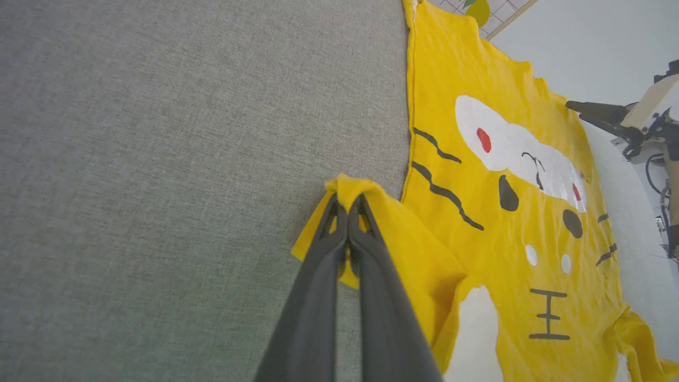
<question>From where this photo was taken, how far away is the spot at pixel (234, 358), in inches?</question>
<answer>about 4.8in</answer>
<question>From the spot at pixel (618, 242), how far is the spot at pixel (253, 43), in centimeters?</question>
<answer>about 49.6cm</answer>
